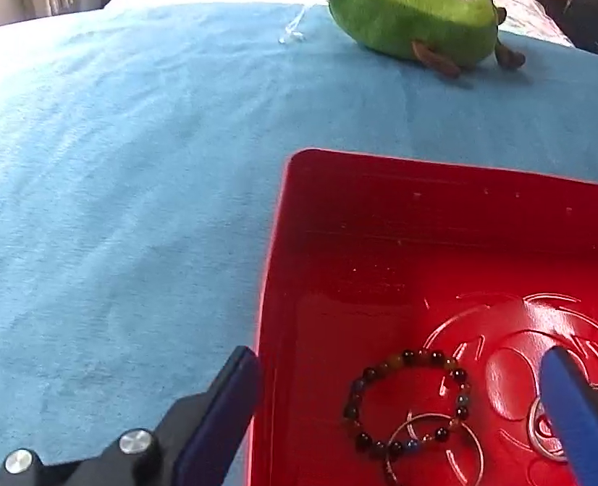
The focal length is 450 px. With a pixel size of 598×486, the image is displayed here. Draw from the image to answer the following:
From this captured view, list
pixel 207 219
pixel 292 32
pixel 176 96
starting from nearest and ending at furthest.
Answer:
pixel 207 219
pixel 176 96
pixel 292 32

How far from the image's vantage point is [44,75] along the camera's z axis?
42.4 centimetres

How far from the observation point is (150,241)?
10.90 inches

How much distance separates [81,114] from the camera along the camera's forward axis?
370 millimetres

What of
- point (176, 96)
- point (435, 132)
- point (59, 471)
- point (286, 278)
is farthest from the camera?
point (176, 96)

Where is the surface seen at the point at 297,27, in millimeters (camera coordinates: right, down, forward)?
(-11, -245, 471)

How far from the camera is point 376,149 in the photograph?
0.333m

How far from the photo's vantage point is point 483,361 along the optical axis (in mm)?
227

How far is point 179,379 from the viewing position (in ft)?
0.725

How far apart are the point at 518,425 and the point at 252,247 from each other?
185 mm

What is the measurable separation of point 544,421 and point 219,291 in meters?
0.197

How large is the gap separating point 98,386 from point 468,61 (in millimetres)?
430

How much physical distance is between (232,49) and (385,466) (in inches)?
16.21

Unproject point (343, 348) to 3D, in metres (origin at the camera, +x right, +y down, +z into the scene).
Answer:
(0.023, 0.057, 0.234)

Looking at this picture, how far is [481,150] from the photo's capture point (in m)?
0.340

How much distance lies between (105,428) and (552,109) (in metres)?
0.470

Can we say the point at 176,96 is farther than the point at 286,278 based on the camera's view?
Yes

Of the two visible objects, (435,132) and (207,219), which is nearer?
(207,219)

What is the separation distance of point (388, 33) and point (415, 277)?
26.7cm

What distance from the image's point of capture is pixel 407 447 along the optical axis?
0.635ft

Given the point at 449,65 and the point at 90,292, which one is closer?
the point at 90,292

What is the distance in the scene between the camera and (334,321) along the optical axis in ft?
0.801

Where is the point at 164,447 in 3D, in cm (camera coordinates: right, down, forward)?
(-2.8, 3.9, 7.9)
